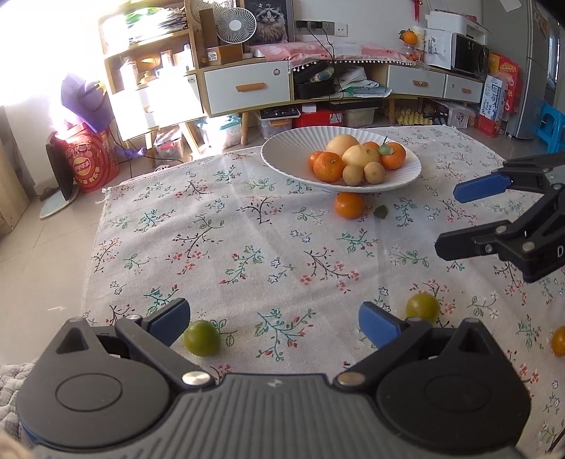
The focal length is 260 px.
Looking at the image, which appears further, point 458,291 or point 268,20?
point 268,20

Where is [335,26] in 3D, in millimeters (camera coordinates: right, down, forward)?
(340, -1197, 1070)

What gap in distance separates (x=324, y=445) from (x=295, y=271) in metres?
0.205

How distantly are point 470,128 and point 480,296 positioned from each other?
1.928 m

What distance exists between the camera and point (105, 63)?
70.6cm

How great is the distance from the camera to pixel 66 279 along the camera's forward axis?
2.260ft

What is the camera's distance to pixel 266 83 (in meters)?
0.990

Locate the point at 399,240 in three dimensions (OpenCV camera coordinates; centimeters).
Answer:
(13.6, -0.1, 26.1)

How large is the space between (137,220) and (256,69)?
0.939 m

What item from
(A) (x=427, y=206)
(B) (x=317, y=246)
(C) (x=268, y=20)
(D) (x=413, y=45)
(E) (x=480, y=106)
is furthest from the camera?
(E) (x=480, y=106)

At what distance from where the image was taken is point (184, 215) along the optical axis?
0.306 metres

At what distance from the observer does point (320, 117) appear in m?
1.173

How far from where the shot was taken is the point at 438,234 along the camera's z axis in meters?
0.257

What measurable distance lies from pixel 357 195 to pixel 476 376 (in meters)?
0.252

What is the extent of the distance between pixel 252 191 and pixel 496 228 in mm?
286

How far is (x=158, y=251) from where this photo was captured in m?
0.267

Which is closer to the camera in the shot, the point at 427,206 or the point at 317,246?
the point at 317,246

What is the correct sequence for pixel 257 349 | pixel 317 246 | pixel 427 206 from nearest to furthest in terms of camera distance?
pixel 257 349 < pixel 317 246 < pixel 427 206

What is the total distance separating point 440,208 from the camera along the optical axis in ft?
0.935

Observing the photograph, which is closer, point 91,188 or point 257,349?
point 257,349

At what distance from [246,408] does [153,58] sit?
1.294 meters

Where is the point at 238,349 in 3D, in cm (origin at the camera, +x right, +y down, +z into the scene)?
(-2.8, 8.3, 19.0)

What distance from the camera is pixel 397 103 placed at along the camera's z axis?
130.8 centimetres
